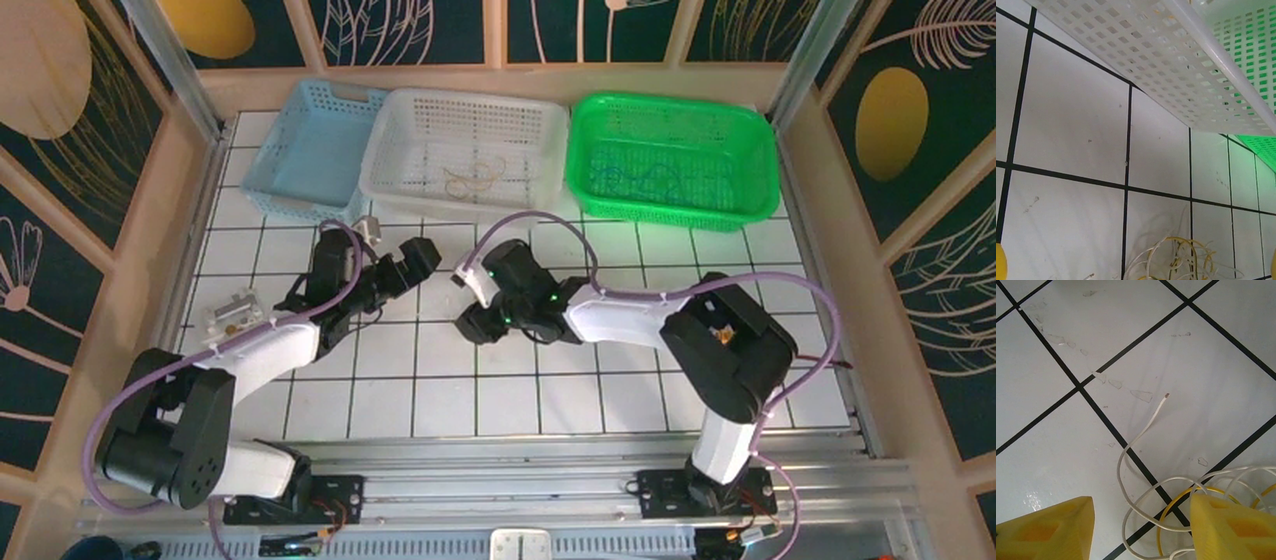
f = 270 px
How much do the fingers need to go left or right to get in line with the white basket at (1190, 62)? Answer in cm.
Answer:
right by 3.6
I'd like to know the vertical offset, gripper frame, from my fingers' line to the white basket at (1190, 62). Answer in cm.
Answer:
up by 5.0
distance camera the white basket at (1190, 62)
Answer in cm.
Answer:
18.3
